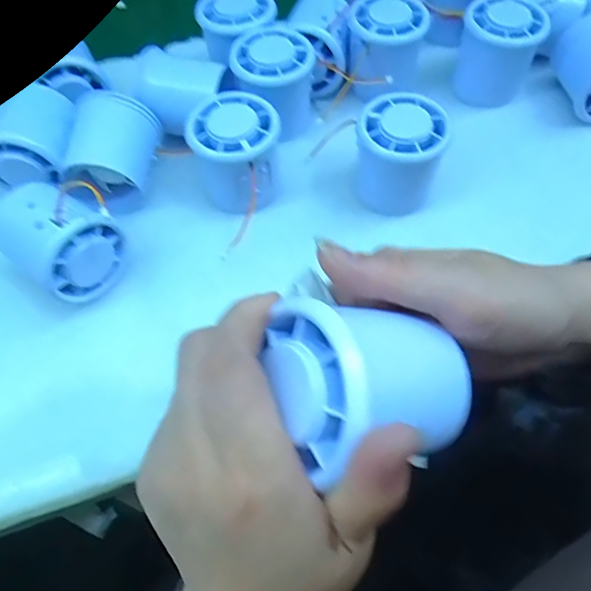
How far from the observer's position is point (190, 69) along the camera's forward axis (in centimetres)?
32.5

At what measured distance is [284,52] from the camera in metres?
0.324

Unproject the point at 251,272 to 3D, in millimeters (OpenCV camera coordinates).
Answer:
(-28, -15, 305)

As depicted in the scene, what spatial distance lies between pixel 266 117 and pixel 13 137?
0.155 m

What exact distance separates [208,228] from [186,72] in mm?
105

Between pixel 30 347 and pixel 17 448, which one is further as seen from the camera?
pixel 30 347

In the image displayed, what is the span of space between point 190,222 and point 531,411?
0.228 meters

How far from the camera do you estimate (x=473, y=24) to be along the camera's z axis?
0.334 meters

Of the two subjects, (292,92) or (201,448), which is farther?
(292,92)

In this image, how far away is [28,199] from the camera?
0.906 feet

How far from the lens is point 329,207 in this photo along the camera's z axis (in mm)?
334

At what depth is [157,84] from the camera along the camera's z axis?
0.319 m

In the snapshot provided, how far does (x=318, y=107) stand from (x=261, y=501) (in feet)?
1.066

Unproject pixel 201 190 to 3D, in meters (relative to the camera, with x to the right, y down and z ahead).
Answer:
(-0.064, -0.071, 0.330)

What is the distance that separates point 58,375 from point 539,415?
0.832ft

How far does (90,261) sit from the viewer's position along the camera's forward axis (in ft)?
0.911

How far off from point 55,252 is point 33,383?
7.8cm

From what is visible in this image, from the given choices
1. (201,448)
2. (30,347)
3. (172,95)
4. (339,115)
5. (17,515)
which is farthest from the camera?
(339,115)

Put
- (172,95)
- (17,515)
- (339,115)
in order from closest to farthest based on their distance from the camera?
1. (17,515)
2. (172,95)
3. (339,115)

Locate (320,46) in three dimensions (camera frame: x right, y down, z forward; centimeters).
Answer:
(1.8, -17.6, 34.3)

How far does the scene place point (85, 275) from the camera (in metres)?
0.279

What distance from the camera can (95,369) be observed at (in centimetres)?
28.4

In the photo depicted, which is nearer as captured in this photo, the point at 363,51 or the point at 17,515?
the point at 17,515
